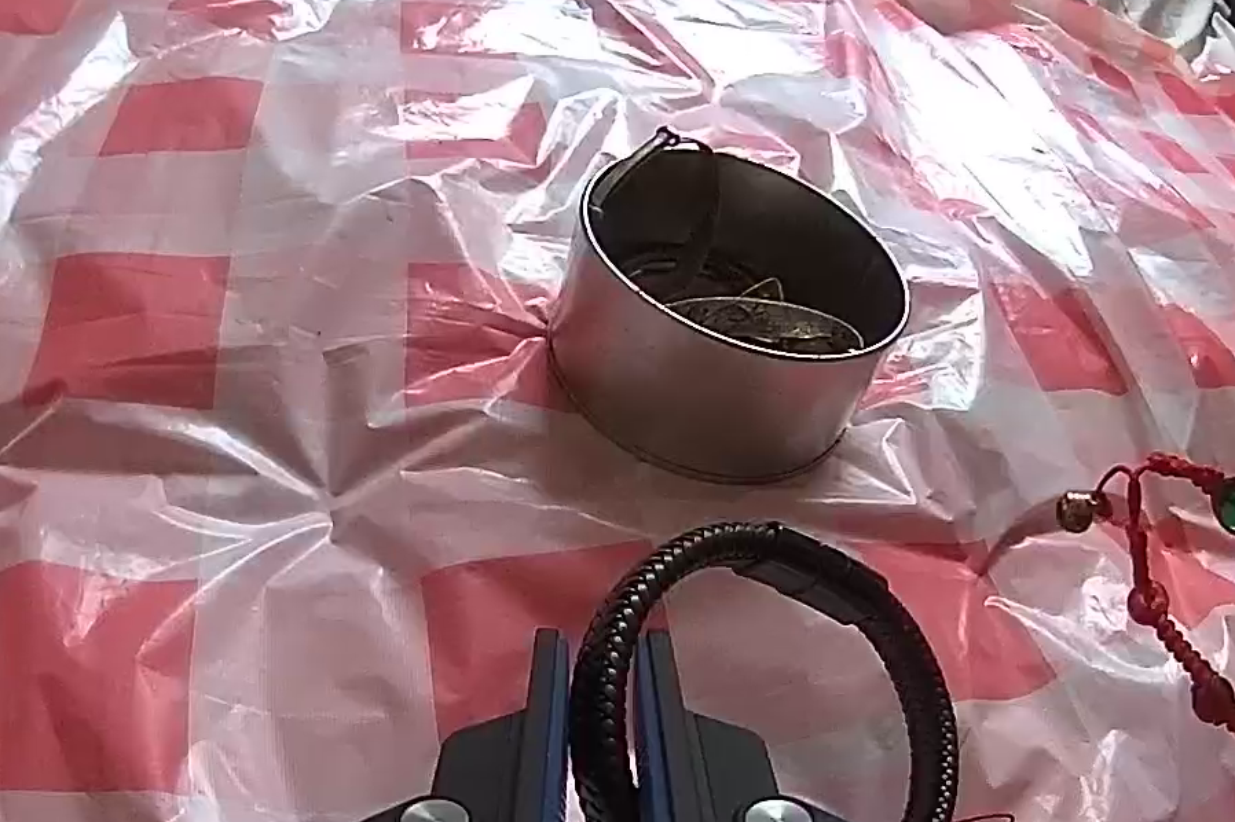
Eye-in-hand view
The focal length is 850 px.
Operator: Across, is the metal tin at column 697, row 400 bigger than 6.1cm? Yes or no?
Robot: yes
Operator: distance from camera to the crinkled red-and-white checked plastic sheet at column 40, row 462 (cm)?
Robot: I'd say 18.8cm.
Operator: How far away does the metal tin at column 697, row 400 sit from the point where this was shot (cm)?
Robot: That's 21.5cm.
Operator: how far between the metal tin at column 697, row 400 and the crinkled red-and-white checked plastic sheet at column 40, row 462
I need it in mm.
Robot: My estimate is 173mm.
